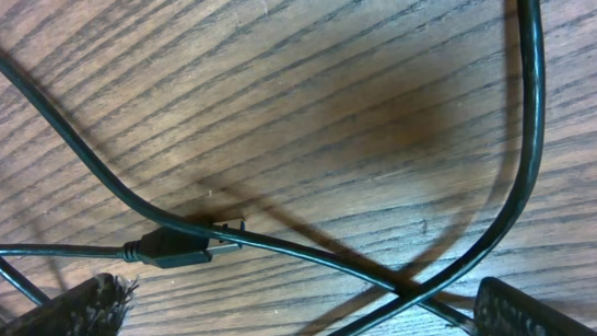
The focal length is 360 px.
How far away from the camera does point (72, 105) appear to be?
0.460ft

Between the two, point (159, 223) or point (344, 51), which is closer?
point (344, 51)

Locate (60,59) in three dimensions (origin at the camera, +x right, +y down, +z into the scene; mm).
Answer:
(-91, -42, 136)

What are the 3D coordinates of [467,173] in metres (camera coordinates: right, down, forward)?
(0.056, 0.002, 0.115)

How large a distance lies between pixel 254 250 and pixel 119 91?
0.079m

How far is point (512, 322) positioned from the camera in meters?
0.080

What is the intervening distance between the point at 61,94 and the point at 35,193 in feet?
0.161

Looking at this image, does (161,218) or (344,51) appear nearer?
(344,51)

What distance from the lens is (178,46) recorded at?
0.408ft

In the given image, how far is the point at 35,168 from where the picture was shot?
0.503 feet

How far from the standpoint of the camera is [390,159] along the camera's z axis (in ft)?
0.391

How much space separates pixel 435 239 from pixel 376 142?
1.59 inches

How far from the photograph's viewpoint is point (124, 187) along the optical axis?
5.68 inches

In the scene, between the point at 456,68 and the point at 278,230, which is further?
the point at 278,230

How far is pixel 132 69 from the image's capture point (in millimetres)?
131

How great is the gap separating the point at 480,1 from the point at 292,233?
9.8 cm

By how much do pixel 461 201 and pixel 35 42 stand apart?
0.552ft

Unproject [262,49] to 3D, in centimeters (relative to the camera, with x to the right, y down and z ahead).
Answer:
(-1.2, -4.0, 11.8)

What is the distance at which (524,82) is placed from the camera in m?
0.103

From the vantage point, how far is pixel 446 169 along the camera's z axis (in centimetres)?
11.6

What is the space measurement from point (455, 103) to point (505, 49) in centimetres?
2.0
